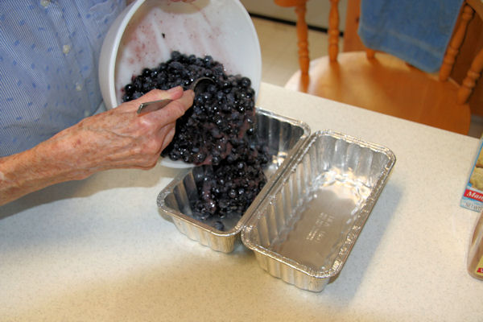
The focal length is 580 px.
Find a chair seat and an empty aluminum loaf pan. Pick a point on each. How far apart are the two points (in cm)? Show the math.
Chair seat: at (386, 88), depth ≈ 109.1 cm
Empty aluminum loaf pan: at (317, 208), depth ≈ 78.4 cm
Difference across the image ≈ 26.2 cm
Depth difference = 109.1 - 78.4 = 30.7 cm
Total distance = √(difference across the image² + depth difference²) = √(26.2² + 30.7²) = 40.4 cm
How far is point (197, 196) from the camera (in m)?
0.795
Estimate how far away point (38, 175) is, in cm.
66.9
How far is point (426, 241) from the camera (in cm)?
70.6
